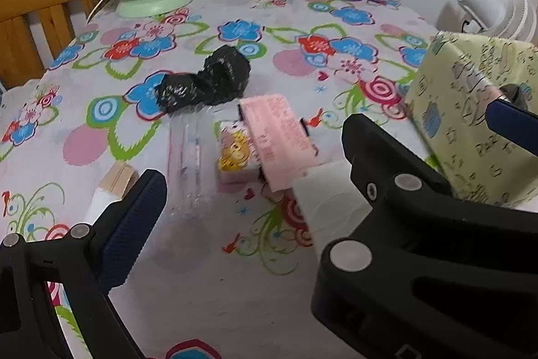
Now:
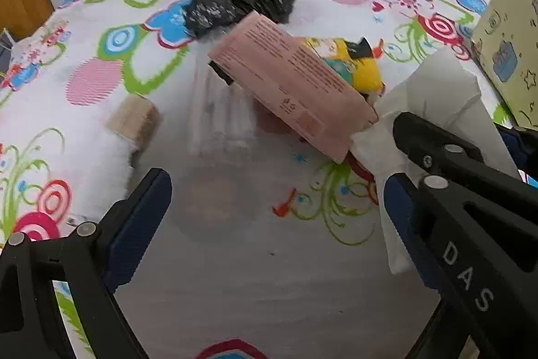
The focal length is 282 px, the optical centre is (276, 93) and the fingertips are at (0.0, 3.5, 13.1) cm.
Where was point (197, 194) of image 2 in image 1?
[169, 237]
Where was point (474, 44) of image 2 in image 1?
[408, 104]
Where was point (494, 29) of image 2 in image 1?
[423, 91]
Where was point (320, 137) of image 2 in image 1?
[261, 195]
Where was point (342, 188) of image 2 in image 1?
[275, 233]
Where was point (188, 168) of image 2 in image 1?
[164, 218]
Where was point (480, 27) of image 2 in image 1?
[412, 89]
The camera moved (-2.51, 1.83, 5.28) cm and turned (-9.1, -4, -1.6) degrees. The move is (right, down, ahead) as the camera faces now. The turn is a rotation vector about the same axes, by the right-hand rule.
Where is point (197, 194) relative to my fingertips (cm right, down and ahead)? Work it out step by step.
In image 1: (169, 237)
Lens distortion: too large to triangulate
Estimated depth: about 13.7 cm
Right of the camera: about -4.2 cm
Down from the camera: about 5.3 cm
Offset = (right, down, depth) - fingertips = (-4.2, 5.3, 13.7) - (0.0, 3.5, 13.1) = (-4.2, 1.8, 0.6) cm
Is that point where the fingertips would close? no
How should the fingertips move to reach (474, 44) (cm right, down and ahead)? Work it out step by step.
In image 1: (408, 104)
Lens distortion: too large to triangulate
Estimated depth: about 21.1 cm
Right of the camera: about 18.4 cm
Down from the camera: about -4.6 cm
Offset = (right, down, depth) - fingertips = (18.4, -4.6, 21.1) - (0.0, 3.5, 13.1) = (18.4, -8.1, 8.0) cm
Is that point where the fingertips would close? no
